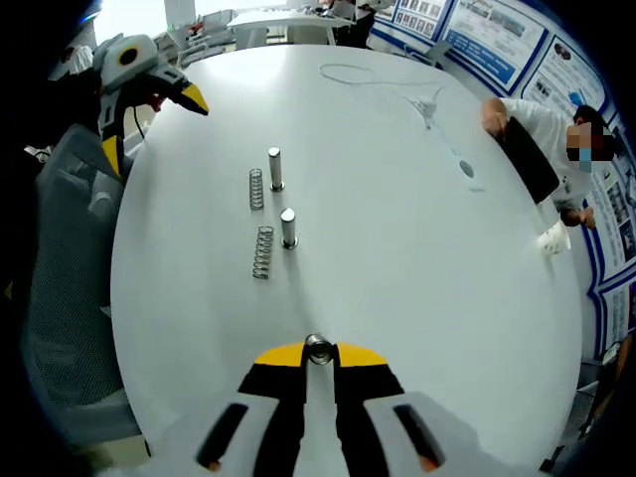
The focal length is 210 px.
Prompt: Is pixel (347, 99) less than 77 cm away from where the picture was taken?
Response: Yes.

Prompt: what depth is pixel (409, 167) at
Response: 28.1 cm.

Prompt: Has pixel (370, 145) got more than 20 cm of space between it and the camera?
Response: Yes.

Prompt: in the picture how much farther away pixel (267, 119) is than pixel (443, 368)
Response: 10.8 cm.

